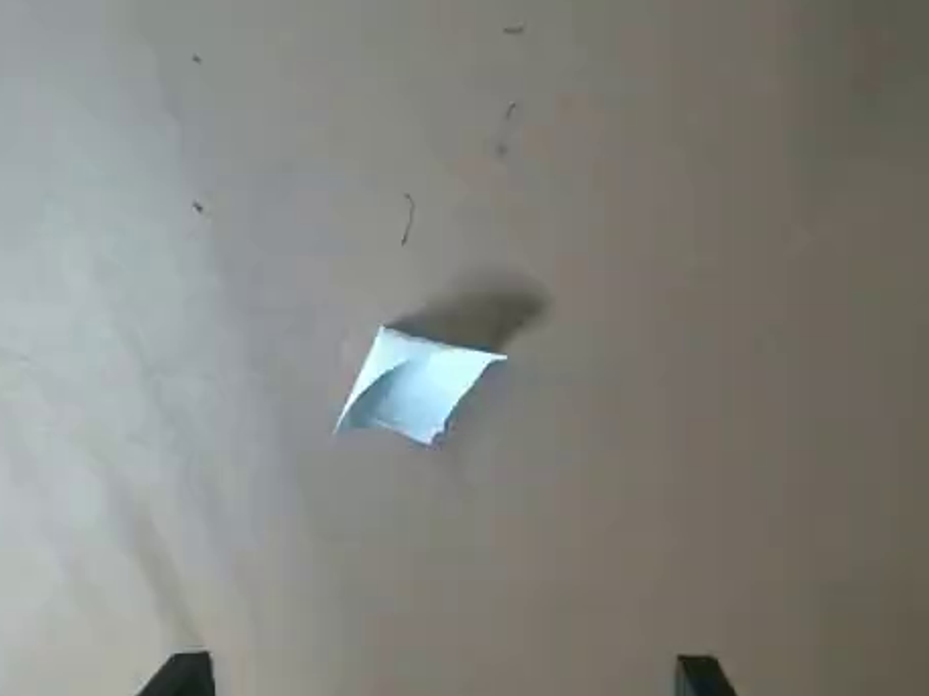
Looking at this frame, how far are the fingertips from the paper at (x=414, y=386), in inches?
The gap is 7.8 inches.
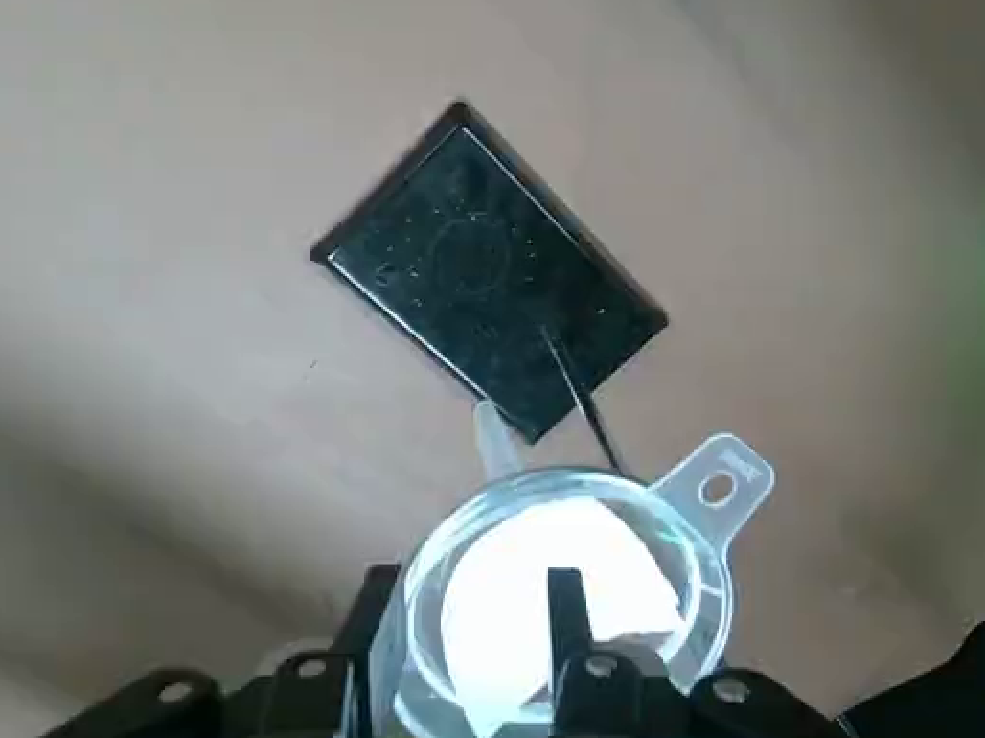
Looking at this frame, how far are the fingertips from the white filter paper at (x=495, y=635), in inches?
The gap is 1.1 inches.
